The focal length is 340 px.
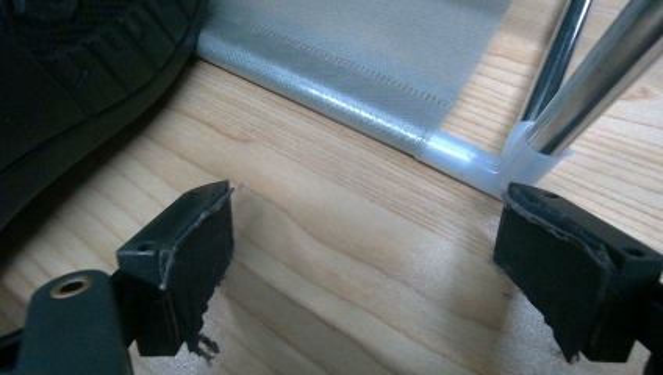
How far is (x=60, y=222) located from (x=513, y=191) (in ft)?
0.496

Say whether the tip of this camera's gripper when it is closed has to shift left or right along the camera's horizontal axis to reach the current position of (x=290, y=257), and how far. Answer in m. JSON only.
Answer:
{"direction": "left", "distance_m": 0.022}

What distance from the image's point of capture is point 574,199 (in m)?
0.112

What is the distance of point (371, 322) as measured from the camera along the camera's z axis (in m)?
0.098

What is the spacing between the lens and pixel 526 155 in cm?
8.1

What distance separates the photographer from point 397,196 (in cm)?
11.4

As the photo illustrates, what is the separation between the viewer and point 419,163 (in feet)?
0.399

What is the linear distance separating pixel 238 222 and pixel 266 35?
85 mm

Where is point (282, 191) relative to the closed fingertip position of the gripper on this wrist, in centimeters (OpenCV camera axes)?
(-2.6, -0.5, 0.5)

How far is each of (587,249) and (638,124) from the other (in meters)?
0.096

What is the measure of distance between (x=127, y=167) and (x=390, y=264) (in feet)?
0.345

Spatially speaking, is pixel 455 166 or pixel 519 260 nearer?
pixel 519 260

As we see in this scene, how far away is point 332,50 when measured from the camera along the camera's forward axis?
0.141 meters

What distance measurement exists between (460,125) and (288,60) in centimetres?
7.3

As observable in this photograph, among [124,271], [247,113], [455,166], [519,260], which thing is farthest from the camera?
[247,113]

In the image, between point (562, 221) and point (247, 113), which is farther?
point (247, 113)

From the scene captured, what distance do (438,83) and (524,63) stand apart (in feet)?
0.124

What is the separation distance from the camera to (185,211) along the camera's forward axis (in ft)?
0.243

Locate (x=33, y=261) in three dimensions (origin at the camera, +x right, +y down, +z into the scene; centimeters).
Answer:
(-10.5, 2.6, 11.9)

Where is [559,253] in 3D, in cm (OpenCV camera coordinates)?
(4.6, 1.4, 6.9)

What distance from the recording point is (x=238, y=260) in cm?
10.9

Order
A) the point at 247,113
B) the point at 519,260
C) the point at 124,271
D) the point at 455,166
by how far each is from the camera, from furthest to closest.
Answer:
the point at 247,113, the point at 455,166, the point at 519,260, the point at 124,271

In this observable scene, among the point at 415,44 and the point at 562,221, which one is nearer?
the point at 562,221

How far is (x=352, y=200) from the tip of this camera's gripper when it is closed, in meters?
0.003

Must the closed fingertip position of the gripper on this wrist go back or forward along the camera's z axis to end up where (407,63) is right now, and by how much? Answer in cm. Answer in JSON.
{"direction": "forward", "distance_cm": 2.4}

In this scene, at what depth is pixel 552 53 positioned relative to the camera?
0.131 m

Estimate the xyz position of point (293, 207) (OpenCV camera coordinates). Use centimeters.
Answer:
(-1.3, 0.7, 11.4)
